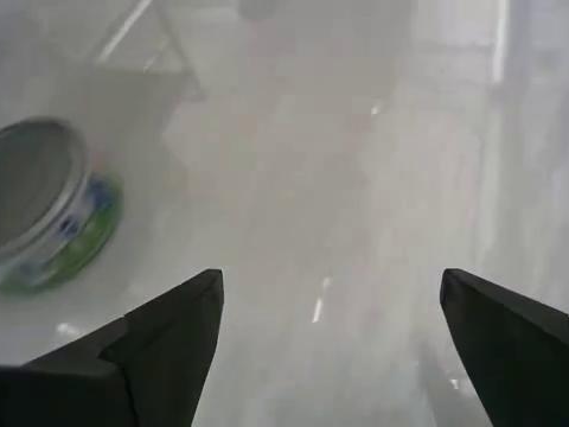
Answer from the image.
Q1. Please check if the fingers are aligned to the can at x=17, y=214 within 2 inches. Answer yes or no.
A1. No

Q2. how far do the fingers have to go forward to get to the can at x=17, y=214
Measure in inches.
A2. 2

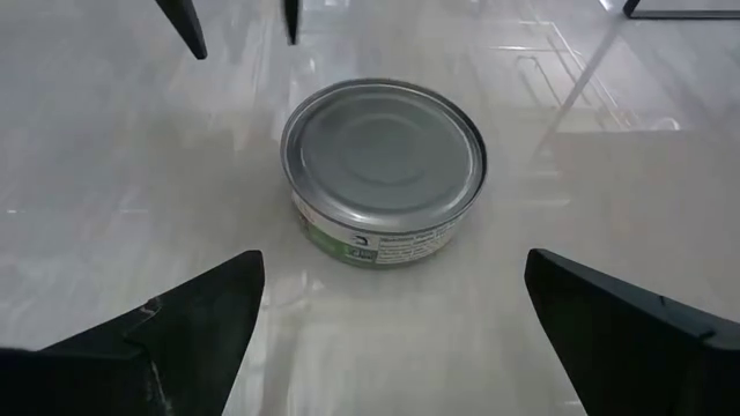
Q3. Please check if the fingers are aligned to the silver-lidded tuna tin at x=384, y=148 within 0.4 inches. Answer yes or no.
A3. No

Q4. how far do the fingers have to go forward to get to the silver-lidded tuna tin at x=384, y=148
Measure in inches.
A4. 2

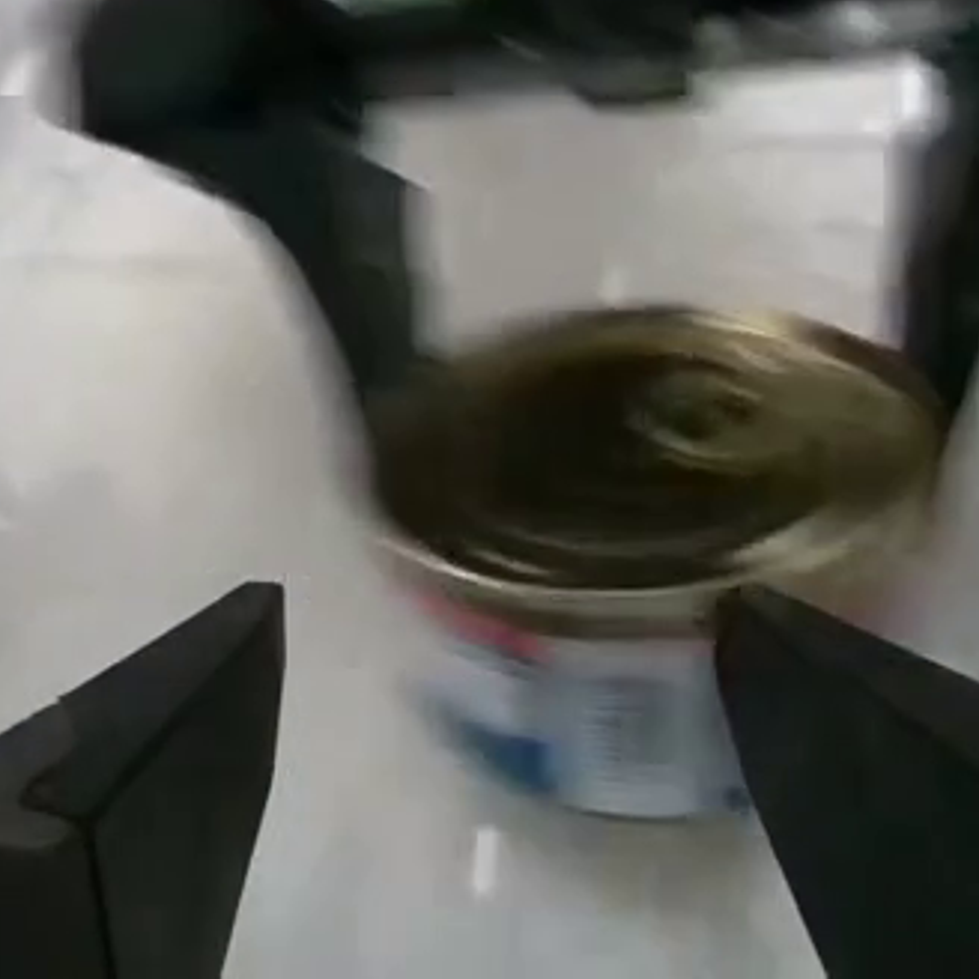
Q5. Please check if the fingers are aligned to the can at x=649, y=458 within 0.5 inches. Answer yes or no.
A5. No

